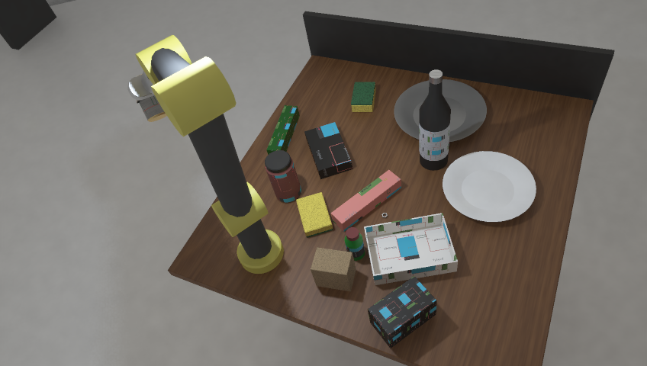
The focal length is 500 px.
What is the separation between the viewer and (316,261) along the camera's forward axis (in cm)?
113.8

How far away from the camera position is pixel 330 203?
133.6 centimetres

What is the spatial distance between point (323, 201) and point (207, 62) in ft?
2.08

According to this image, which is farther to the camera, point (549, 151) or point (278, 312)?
point (549, 151)

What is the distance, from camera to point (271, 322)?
2.05m

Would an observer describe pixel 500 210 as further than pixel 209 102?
Yes

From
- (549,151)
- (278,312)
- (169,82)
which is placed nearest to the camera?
(169,82)

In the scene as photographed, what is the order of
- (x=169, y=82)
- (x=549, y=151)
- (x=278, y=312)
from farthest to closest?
(x=549, y=151), (x=278, y=312), (x=169, y=82)

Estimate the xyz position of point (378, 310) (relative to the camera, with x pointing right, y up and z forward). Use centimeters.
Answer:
(11.6, -26.8, 105.4)

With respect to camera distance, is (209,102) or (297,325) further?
(297,325)

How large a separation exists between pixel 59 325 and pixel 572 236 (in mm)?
2217

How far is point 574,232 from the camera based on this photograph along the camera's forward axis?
208.5cm

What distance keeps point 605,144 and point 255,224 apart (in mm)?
1913

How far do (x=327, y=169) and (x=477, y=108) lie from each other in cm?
47.2

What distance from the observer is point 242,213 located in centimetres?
106.4

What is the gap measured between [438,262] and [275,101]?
6.238 ft

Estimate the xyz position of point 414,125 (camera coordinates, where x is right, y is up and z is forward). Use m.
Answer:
(0.264, 0.167, 1.455)

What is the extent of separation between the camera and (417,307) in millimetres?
1045

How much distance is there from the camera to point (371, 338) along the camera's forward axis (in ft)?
3.59

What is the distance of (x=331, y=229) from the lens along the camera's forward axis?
1.28 m

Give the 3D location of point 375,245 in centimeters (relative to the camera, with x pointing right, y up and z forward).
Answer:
(12.6, -15.4, 123.3)

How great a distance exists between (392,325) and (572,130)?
0.76 m

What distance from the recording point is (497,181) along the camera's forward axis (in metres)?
1.29
